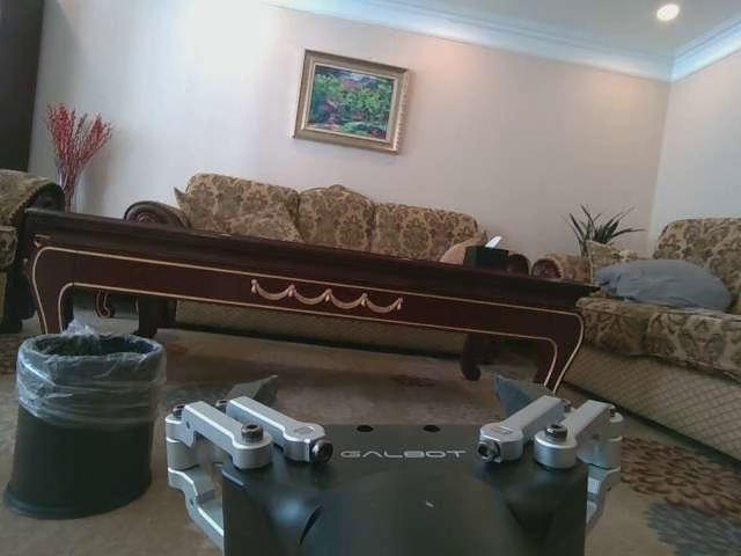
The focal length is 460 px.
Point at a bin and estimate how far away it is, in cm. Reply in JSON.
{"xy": [87, 418], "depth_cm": 72.6}
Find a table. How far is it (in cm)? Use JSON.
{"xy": [302, 291], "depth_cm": 134.8}
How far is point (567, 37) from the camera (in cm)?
354.5
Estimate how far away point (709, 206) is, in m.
3.173
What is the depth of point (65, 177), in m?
2.970
